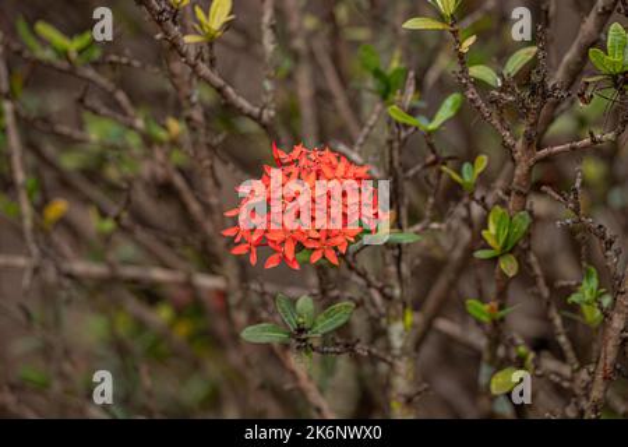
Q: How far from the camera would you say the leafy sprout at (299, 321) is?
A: Maybe 547 millimeters.
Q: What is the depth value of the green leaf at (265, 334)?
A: 544 millimeters from the camera.
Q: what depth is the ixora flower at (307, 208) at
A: 507 millimeters or so.
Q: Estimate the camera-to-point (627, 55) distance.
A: Around 512 millimeters.
